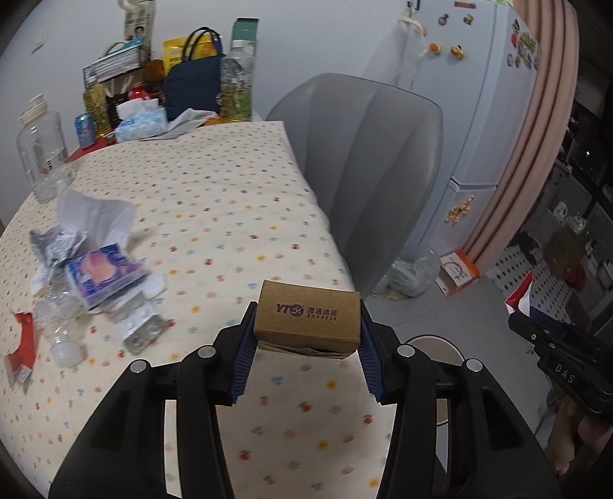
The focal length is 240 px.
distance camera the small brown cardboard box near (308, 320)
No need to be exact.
Looks like 10 cm.

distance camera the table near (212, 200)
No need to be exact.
Looks like 29 cm.

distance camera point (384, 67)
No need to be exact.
Looks like 85 cm.

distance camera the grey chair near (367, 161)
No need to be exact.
Looks like 53 cm.

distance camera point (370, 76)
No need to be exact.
Looks like 88 cm.

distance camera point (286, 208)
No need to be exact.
Looks like 29 cm.

